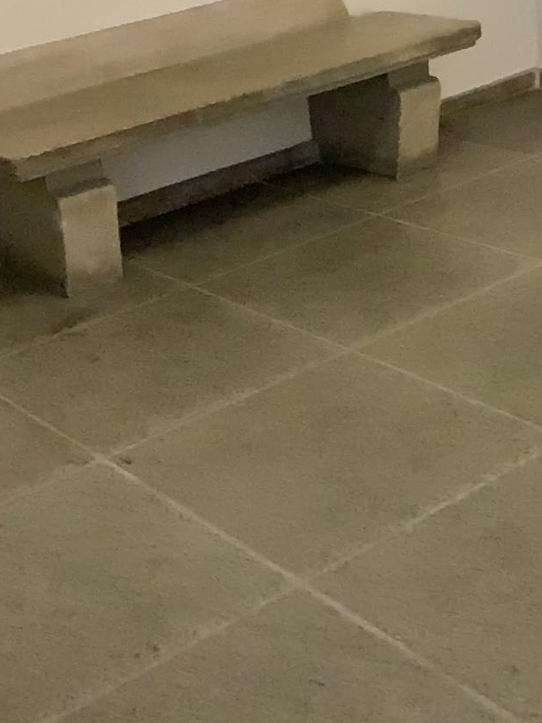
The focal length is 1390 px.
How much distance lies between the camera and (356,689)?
7.01 feet

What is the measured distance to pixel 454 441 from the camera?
111 inches

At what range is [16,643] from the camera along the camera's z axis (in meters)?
2.35

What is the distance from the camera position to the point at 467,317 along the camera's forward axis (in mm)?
3363

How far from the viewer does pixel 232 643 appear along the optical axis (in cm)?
228

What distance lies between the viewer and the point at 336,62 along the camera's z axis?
4112 millimetres

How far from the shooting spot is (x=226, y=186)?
4438mm

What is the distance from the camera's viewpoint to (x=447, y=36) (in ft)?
14.1

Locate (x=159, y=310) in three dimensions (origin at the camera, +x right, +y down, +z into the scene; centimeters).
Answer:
(-29, -13, 364)

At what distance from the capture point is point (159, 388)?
3.20 meters
